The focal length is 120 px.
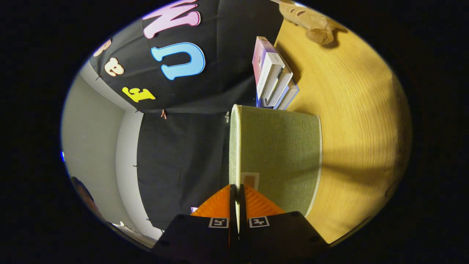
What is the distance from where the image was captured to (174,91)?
0.846 m

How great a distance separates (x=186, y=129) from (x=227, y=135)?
0.427m

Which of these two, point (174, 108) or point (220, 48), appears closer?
point (220, 48)

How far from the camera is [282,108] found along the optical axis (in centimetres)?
35.5

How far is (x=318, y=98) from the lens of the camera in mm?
200

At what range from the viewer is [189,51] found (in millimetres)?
437

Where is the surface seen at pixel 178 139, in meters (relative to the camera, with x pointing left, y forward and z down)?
(0.582, 1.080, 0.035)

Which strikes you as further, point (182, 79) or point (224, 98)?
point (224, 98)

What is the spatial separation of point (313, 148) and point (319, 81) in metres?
0.164

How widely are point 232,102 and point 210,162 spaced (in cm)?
64.0

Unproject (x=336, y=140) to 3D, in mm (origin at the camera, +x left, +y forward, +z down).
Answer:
(-173, 159, 8)

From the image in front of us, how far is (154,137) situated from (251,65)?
123.2cm

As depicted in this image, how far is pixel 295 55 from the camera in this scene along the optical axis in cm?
24.4

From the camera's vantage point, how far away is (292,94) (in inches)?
11.33

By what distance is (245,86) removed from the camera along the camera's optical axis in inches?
33.17

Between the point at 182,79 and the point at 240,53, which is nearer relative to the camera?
the point at 240,53

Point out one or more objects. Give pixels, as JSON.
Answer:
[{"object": "storage box", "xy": [282, 154]}, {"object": "brown plush toy", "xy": [311, 20]}, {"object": "pale plain wall", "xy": [91, 146]}]

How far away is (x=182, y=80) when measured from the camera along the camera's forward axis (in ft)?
2.317
